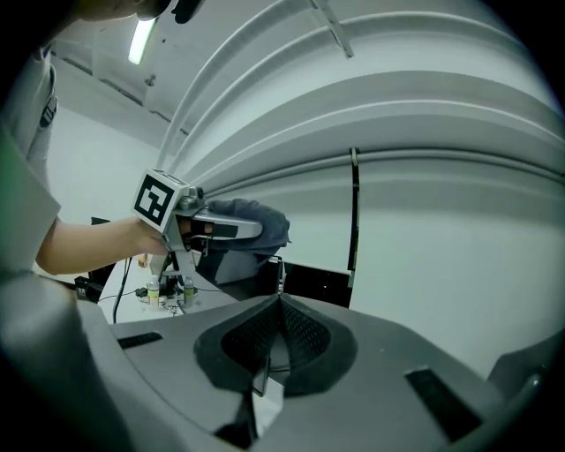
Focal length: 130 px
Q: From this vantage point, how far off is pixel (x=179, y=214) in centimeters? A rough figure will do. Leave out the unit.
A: 14
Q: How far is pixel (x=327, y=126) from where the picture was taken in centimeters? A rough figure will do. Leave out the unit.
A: 50
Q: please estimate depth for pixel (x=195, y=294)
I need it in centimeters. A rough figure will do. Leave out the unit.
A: 80
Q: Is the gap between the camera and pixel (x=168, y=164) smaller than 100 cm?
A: no
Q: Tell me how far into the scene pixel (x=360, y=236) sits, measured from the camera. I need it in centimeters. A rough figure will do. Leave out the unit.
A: 52
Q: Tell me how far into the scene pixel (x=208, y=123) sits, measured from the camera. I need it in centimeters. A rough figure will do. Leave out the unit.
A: 73
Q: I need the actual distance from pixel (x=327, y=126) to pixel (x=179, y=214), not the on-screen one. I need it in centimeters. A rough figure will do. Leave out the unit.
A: 65
